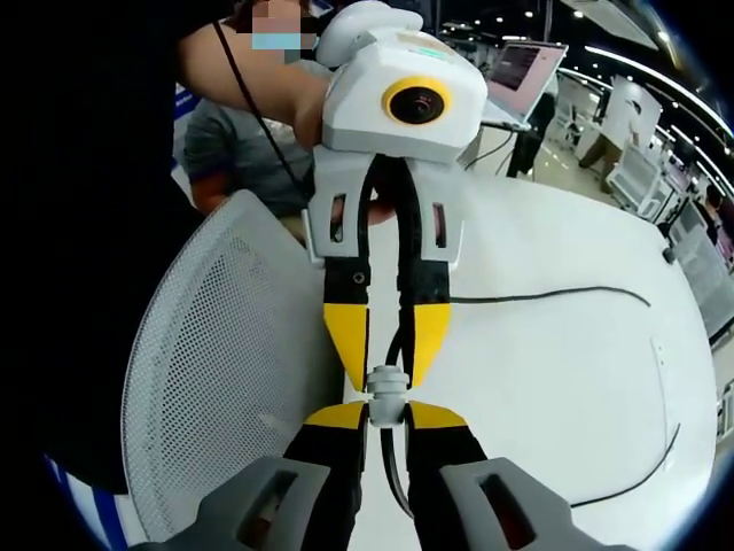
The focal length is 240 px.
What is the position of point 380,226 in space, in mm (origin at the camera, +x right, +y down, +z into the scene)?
(5, -92, 380)

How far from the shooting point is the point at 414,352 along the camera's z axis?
0.406 ft

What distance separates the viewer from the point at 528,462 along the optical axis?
175 mm

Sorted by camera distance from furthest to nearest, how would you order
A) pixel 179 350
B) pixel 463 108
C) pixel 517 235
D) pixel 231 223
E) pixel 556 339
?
pixel 517 235 → pixel 556 339 → pixel 231 223 → pixel 179 350 → pixel 463 108

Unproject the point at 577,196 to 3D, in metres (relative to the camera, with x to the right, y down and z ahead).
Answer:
(0.566, -0.247, 0.478)

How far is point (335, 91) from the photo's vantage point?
79mm

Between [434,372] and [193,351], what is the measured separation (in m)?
0.240

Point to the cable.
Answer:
(391,465)

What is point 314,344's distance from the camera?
0.278 metres

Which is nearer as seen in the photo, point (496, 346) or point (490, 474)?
point (490, 474)

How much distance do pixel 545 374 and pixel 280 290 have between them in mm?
335

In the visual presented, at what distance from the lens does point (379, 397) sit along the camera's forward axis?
113mm

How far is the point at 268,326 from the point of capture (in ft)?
0.760

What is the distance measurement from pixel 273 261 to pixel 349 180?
169mm

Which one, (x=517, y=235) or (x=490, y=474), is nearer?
(x=490, y=474)

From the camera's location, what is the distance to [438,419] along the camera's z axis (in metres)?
0.084

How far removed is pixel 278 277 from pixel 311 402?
14.7 cm

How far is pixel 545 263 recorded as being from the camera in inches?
13.30
